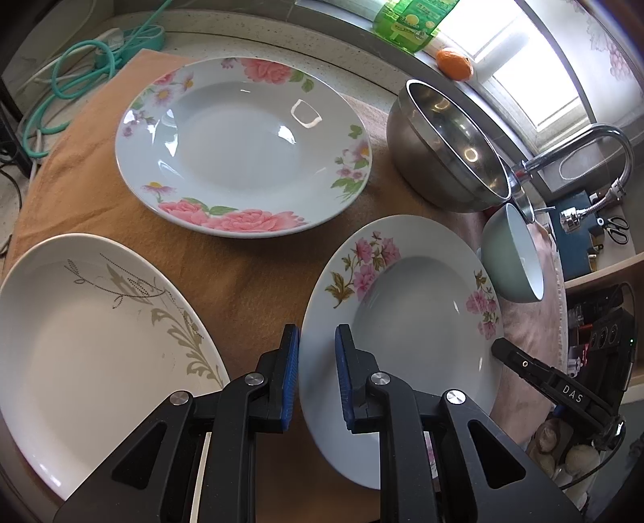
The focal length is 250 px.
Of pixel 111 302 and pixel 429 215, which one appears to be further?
pixel 429 215

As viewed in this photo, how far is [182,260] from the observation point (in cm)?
12.8

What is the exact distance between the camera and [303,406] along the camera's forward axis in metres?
0.106

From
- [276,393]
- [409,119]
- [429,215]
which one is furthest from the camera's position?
[429,215]

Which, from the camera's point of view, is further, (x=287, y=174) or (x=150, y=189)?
(x=287, y=174)

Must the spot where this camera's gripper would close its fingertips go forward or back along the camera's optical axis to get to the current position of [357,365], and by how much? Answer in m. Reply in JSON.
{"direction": "back", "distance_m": 0.042}

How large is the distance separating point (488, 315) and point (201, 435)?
0.763 ft

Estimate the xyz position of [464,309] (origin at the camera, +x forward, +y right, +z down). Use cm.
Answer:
(18.6, 12.8, 3.6)

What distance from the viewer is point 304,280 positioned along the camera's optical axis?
0.502 feet

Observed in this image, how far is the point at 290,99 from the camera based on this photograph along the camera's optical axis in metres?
0.175

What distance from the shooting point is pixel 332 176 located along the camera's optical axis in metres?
0.157

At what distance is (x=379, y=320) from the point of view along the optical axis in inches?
6.08

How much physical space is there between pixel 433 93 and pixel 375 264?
0.208 m

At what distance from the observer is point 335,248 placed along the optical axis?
0.166 meters

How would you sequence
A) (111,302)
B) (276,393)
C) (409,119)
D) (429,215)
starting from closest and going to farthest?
(276,393)
(111,302)
(409,119)
(429,215)

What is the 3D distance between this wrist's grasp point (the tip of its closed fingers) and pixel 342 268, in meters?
0.037

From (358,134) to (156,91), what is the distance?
15.9cm

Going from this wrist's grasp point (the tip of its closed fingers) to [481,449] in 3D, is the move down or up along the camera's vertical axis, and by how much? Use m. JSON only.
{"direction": "down", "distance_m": 0.021}

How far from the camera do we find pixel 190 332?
104mm

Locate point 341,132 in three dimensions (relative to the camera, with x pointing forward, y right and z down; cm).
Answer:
(17.2, 1.9, -10.5)

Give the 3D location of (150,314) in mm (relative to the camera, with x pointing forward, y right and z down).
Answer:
(107, -88, 24)

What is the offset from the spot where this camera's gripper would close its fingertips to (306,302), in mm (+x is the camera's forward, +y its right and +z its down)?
(20, -7, -13)

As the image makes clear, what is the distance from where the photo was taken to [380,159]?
0.693 feet

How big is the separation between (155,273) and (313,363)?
87 mm

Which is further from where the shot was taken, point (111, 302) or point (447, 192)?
point (447, 192)

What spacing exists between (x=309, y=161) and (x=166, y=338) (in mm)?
152

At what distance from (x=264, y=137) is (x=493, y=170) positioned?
0.234 m
